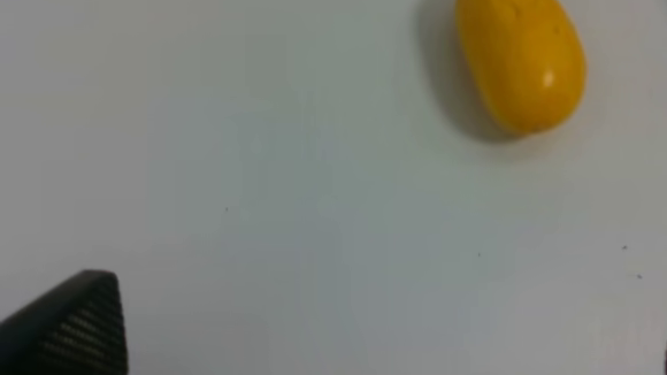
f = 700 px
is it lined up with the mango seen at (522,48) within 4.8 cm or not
no
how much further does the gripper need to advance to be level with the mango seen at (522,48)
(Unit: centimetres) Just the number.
24.6
